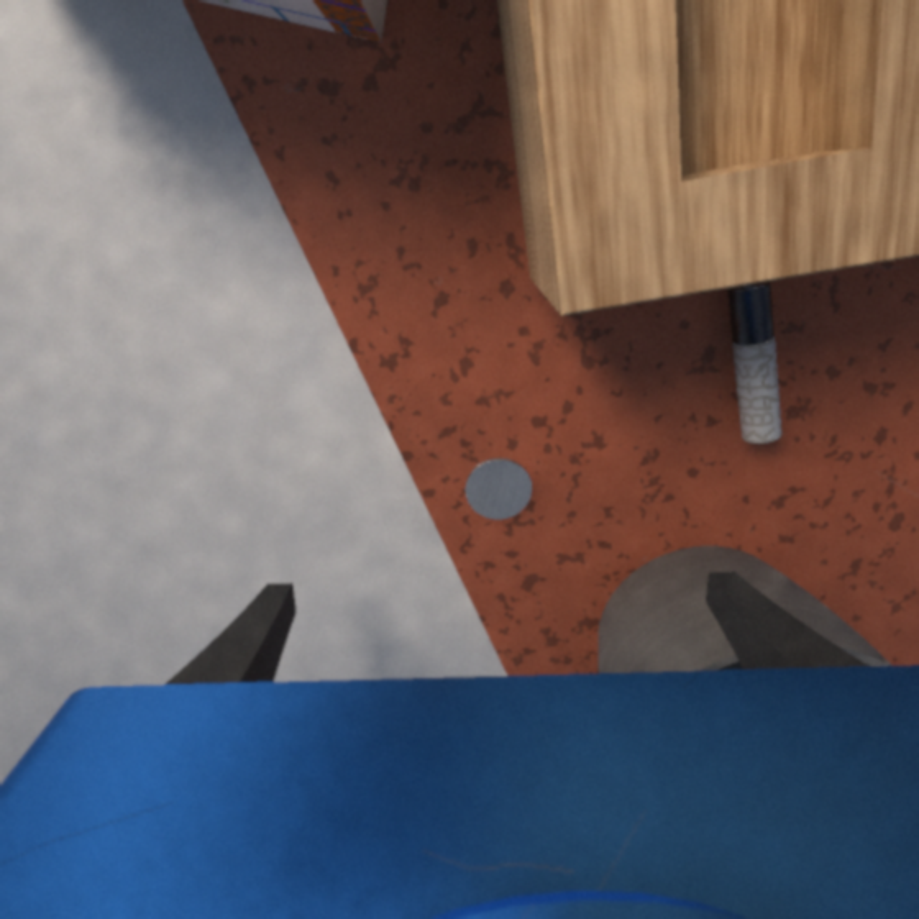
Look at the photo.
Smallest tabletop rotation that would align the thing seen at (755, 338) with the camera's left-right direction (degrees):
75 degrees
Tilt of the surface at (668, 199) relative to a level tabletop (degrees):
0 degrees
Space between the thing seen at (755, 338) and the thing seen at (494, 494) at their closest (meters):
0.062 m
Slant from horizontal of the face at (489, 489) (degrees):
0 degrees
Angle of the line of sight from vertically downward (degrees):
23 degrees
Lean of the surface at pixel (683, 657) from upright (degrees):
2 degrees
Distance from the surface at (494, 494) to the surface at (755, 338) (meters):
0.084 m
